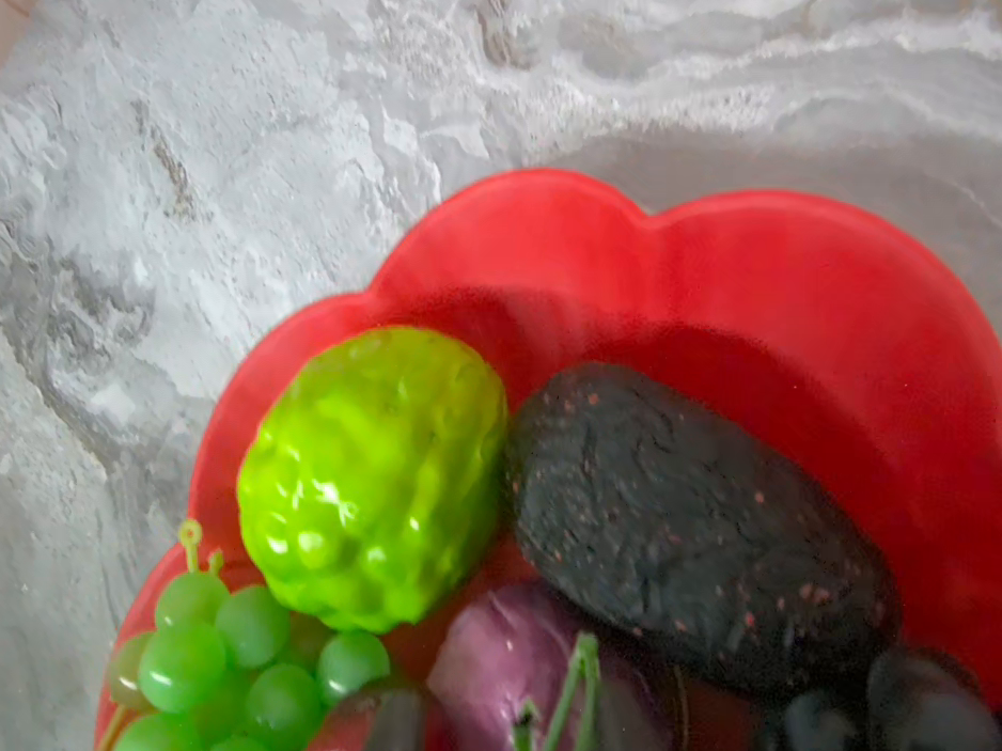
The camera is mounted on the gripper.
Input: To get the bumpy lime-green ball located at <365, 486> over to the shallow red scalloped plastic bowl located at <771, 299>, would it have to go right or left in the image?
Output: right
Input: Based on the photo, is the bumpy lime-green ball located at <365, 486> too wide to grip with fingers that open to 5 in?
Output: no
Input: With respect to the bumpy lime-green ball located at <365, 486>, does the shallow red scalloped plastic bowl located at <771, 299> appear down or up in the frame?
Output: up
